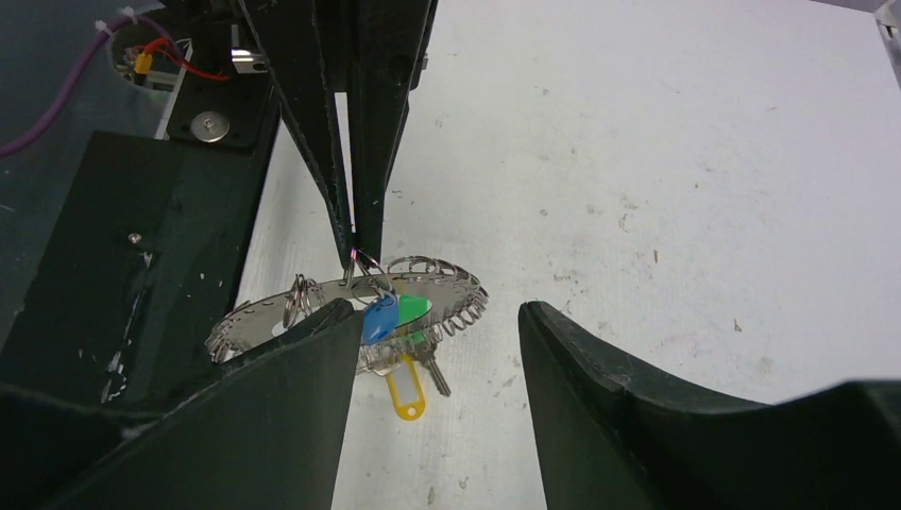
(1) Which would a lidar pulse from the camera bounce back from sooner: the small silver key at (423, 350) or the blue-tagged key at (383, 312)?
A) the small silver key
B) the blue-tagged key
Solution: B)
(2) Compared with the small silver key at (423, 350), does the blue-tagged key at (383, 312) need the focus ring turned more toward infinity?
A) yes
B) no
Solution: B)
